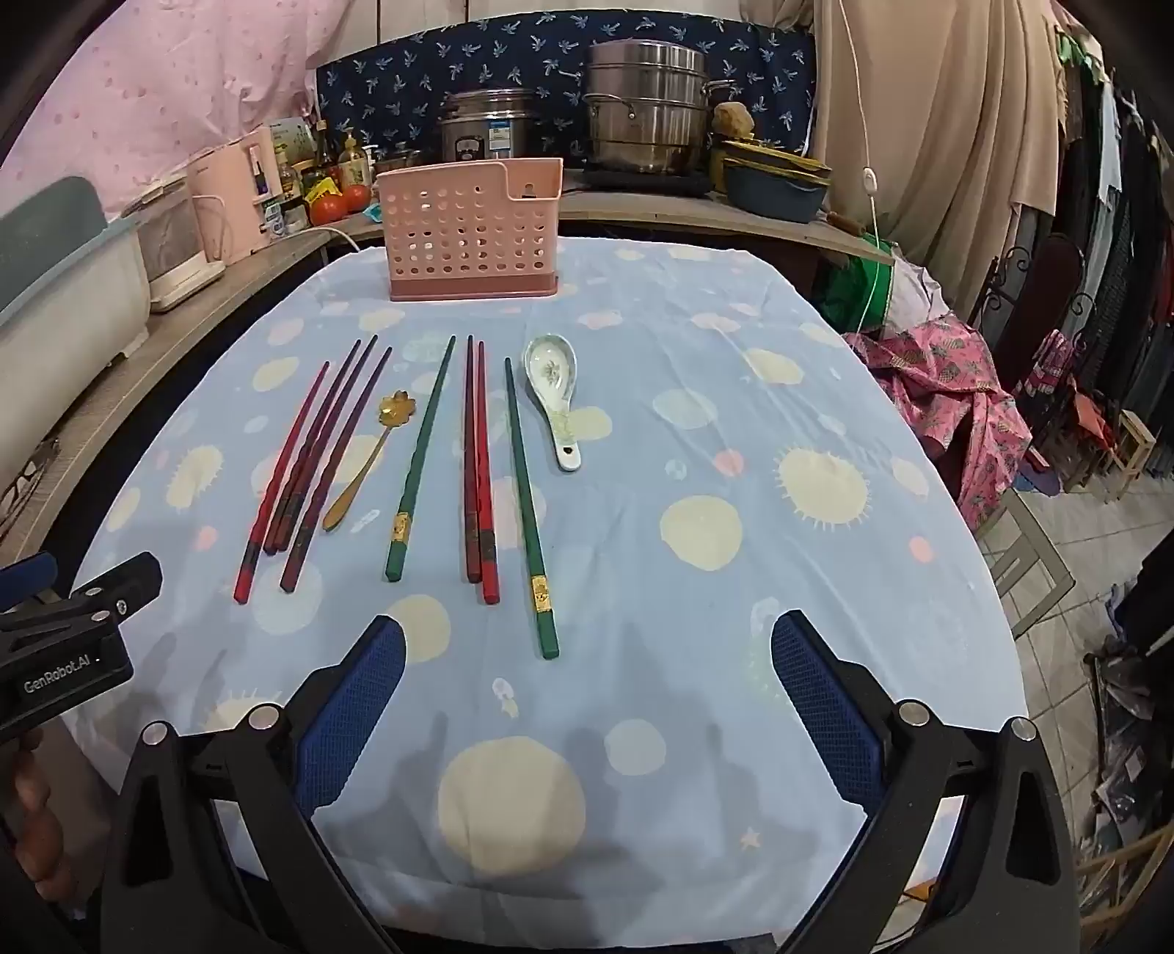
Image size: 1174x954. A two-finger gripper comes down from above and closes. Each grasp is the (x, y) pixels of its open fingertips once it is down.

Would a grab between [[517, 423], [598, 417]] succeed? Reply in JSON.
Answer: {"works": false, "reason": "misses"}

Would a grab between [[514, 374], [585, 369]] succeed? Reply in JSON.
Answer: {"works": true}

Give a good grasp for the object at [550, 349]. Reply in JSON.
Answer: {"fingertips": [[506, 383], [588, 363]]}

